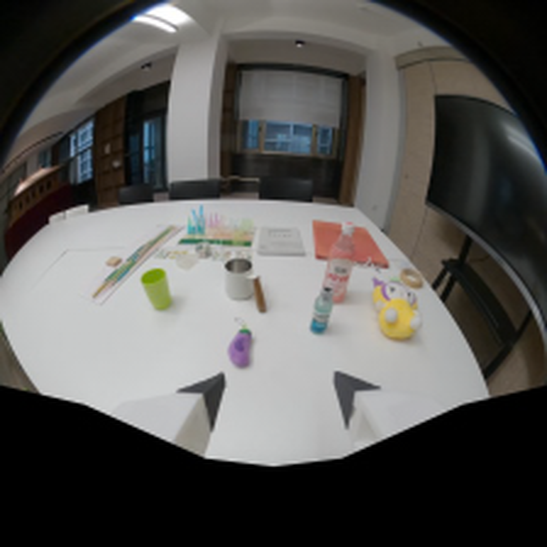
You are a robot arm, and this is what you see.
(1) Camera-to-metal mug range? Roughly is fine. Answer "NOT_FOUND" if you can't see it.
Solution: Roughly 523 millimetres.
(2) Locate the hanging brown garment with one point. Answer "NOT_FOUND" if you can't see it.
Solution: NOT_FOUND
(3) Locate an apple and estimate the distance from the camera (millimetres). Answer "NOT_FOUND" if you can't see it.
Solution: NOT_FOUND
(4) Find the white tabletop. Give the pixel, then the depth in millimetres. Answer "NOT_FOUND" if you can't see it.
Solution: (111,355), 360 millimetres
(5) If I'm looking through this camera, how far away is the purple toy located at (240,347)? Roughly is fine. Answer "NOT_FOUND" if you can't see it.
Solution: Close to 410 millimetres.
